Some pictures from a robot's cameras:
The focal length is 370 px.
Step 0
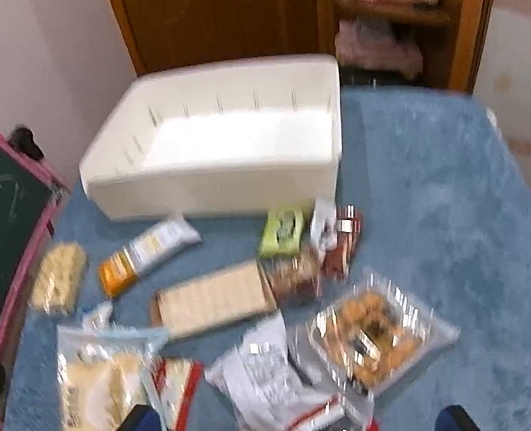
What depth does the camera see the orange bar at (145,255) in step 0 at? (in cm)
42.6 cm

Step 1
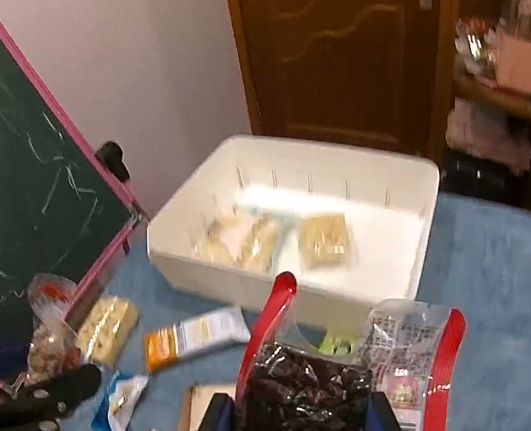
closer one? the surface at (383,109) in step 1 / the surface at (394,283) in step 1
the surface at (394,283) in step 1

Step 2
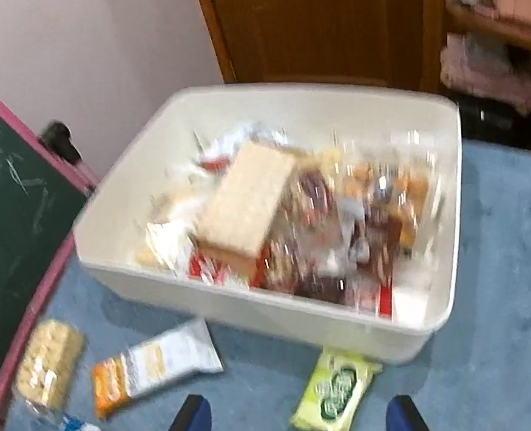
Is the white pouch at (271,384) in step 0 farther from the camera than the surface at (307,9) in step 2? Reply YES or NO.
NO

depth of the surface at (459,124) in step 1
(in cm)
109.5 cm

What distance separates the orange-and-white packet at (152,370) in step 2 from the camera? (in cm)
27.8 cm

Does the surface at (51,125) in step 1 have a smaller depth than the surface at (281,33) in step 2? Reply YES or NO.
YES

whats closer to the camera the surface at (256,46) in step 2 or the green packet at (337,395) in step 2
the green packet at (337,395) in step 2

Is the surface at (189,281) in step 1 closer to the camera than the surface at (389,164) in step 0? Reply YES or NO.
YES

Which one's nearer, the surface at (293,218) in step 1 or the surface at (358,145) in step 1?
the surface at (293,218) in step 1

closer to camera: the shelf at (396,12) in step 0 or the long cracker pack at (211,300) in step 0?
the long cracker pack

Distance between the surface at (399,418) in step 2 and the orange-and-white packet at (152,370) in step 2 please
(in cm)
24.2 cm

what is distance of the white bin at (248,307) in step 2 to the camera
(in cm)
24.7 cm

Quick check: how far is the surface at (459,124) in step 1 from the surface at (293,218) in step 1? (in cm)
87.8 cm

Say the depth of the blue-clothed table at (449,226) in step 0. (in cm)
45.3 cm

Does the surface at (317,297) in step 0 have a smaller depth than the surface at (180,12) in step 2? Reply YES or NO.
YES

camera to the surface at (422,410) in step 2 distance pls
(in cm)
22.7 cm

